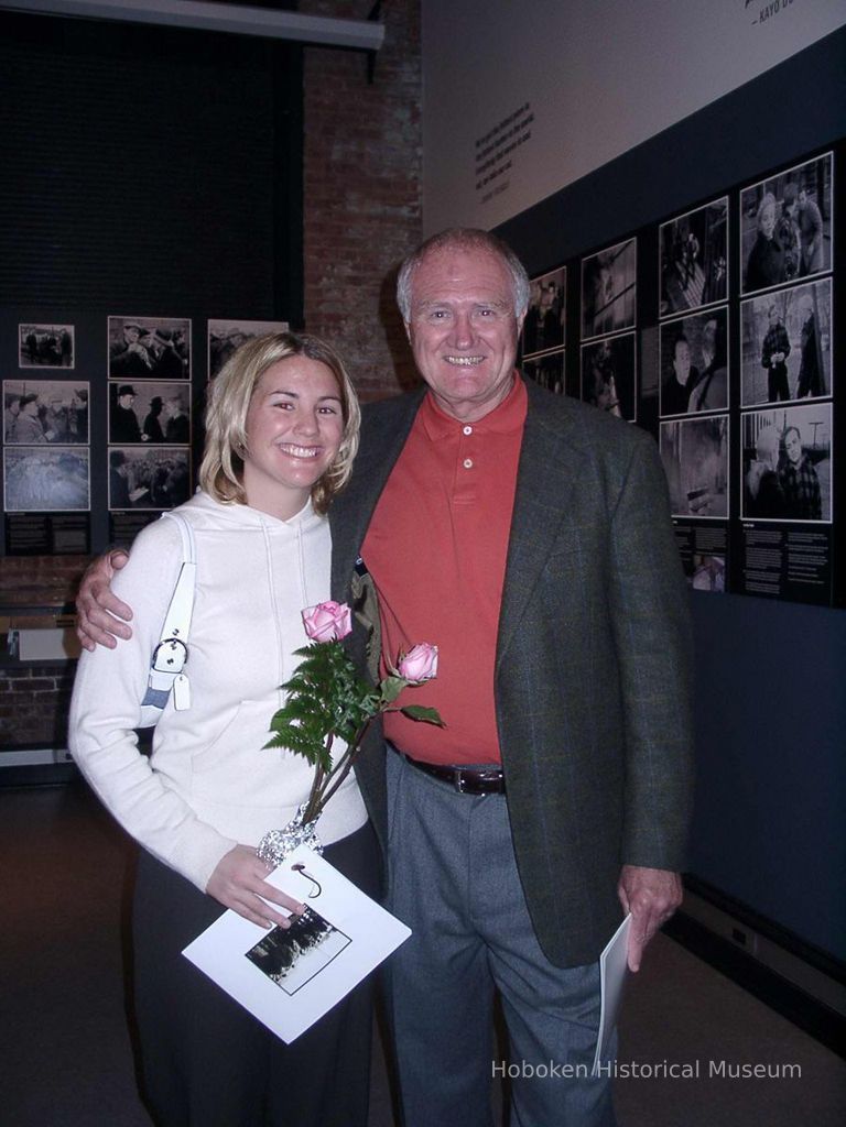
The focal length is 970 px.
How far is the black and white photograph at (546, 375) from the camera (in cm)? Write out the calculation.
Opposite edges: (560, 350), (560, 394)
Real size ≈ 20.8 cm
Apparent size = 394 - 350 = 44 px
Depth = focal length * real size / apparent size = 970 * 20.8 / 44 = 458.5 cm
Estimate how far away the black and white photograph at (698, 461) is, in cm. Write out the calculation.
Opposite edges: (693, 418), (694, 518)
Real size ≈ 35.6 cm
Apparent size = sqrt((694 - 693)^2 + (518 - 418)^2) = 100 px
Depth = focal length * real size / apparent size = 970 * 35.6 / 100 = 345.3 cm
